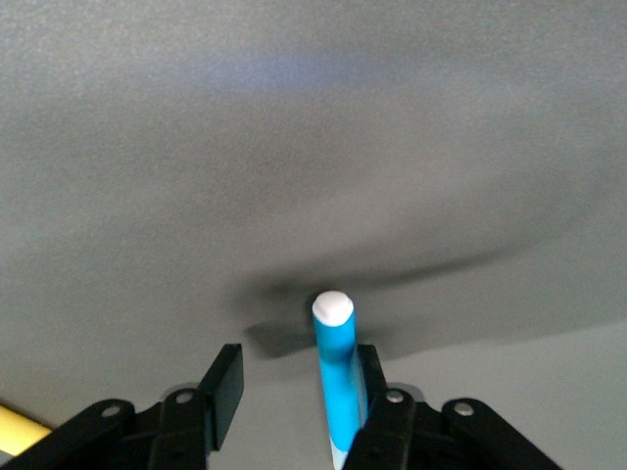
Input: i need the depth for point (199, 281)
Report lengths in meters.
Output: 0.143 m.
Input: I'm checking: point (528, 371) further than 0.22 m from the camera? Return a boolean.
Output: False
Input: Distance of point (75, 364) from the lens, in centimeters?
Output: 17.1 cm.
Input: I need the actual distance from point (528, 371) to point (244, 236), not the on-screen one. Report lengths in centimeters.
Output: 14.5 cm.
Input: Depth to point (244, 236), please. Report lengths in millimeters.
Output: 131 mm.
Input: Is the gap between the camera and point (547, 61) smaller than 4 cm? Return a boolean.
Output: False
